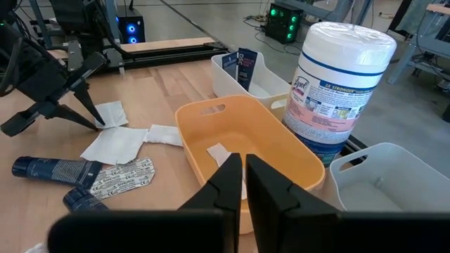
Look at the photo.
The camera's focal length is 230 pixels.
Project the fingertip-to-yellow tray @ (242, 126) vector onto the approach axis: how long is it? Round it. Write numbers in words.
twelve inches
